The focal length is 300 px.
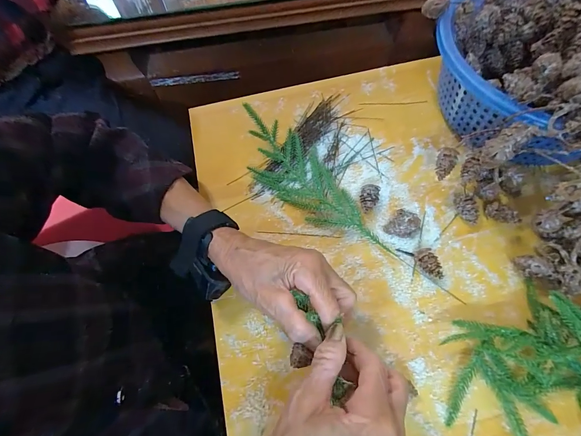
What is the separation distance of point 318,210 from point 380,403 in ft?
0.718

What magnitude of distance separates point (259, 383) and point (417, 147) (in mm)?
351

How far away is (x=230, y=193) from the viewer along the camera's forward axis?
1.290 ft

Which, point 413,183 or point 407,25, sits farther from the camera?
point 407,25

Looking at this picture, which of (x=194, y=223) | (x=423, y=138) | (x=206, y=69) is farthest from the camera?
(x=206, y=69)

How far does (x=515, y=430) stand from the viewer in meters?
0.262

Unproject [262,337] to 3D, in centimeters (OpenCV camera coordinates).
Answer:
(-3.0, 12.5, 31.4)

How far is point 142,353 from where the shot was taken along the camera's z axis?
0.301 meters

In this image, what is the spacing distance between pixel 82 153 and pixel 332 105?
327mm

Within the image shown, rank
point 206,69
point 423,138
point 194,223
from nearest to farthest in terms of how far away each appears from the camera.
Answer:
point 194,223 < point 423,138 < point 206,69

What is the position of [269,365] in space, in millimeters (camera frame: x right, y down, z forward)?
(-21, 149, 302)

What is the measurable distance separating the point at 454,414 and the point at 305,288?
0.620ft

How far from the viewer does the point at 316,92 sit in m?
0.460

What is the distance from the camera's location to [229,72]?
0.673 meters

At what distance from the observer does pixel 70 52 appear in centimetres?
57.3

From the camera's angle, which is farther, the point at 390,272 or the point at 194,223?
the point at 390,272

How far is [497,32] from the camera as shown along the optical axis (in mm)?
380

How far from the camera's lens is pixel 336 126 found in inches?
16.60

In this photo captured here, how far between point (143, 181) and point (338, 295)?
0.719 feet

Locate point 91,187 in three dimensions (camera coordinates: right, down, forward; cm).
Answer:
(-18.5, -2.9, 27.7)

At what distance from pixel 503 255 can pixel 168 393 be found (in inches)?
15.45

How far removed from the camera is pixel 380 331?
31.1 cm

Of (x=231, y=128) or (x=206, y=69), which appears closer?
(x=231, y=128)
